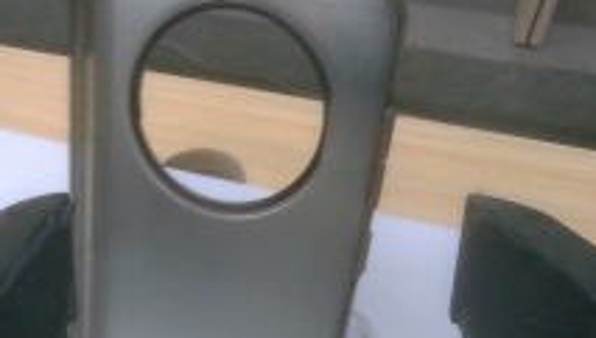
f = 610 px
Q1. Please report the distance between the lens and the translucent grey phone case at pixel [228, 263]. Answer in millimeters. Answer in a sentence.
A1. The depth of the translucent grey phone case at pixel [228, 263] is 160 millimeters.

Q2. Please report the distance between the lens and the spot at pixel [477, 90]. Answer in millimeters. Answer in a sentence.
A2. The depth of the spot at pixel [477, 90] is 1489 millimeters.

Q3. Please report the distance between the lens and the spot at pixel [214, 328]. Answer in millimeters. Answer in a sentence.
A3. The depth of the spot at pixel [214, 328] is 167 millimeters.

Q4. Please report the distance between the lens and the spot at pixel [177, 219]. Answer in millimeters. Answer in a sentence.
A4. The depth of the spot at pixel [177, 219] is 159 millimeters.

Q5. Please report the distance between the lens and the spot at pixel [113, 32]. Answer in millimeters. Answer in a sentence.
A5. The depth of the spot at pixel [113, 32] is 147 millimeters.

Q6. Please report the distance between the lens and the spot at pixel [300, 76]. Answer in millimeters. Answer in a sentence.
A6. The depth of the spot at pixel [300, 76] is 1561 millimeters.

